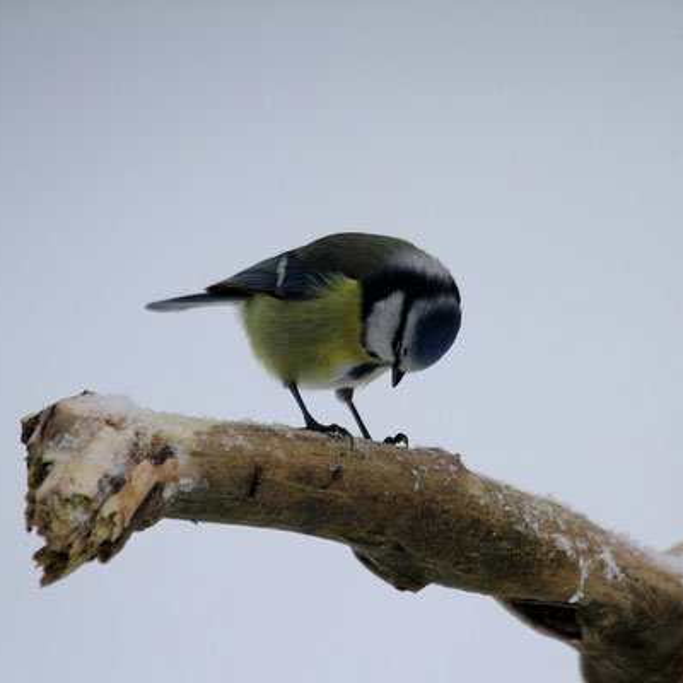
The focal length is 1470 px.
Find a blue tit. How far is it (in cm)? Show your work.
Pixel: (342, 315)
Edge pixels: (147, 308), (461, 315)
Span in the image = sqrt((461 - 147)**2 + (315 - 308)**2) = 314 px
Actual span ~ 10.0 cm
Depth = focal length * actual span / span in the image = 1470 * 10.0 / 314 = 46.8 cm
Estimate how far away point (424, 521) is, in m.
0.39
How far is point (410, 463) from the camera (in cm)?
39.6
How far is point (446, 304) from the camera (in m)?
0.46
